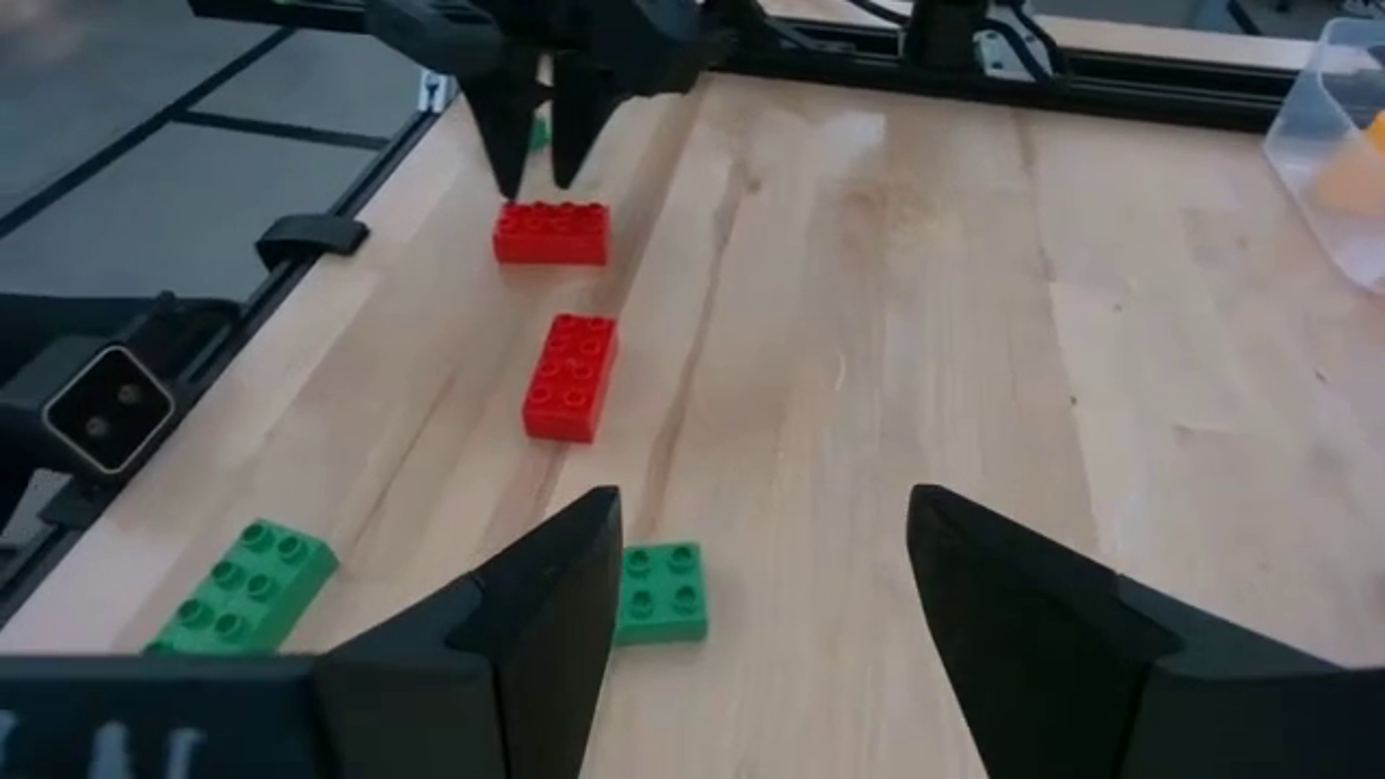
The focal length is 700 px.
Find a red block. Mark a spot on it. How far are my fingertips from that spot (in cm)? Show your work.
Where the fingertips would meet: pixel (760, 513), depth ≈ 10.9 cm
Red block: pixel (565, 399), depth ≈ 31.0 cm
Forward = object depth - fingertip depth = 31.0 - 10.9 = 20.1 cm
Right of the fingertips ≈ -6.6 cm
Down from the fingertips ≈ -1.6 cm
Straight-line distance = √(forward² + right² + down²) = √(20.1² + (-6.6)² + (-1.6)²) = 21.2 cm
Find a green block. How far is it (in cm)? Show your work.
Position in the image: (243, 609)
Edges: (207, 575), (282, 637)
Size in the image = √((282 - 207)² + (637 - 575)²) = 97 px
True size ≈ 3.6 cm
Distance from the camera = focal length · true size / size in the image = 700 · 3.6 / 97 = 26.0 cm
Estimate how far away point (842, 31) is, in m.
0.565
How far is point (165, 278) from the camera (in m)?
1.704
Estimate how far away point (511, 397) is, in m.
0.338
